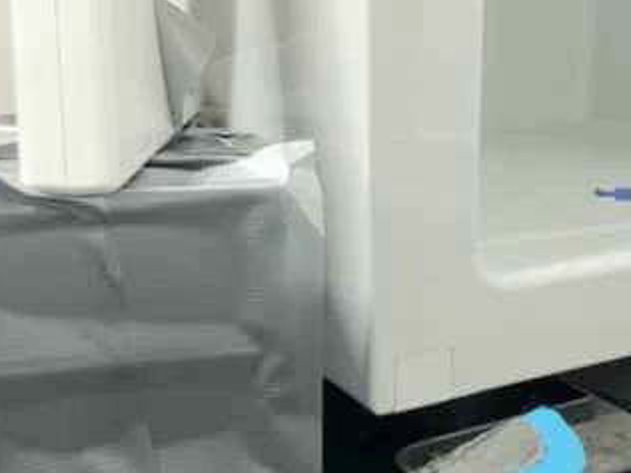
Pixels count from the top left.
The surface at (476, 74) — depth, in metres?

0.221 metres

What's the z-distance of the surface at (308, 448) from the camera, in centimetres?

21.7 centimetres

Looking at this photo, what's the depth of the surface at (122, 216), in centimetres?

19.8 centimetres

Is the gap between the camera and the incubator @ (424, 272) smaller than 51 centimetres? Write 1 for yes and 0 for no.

1

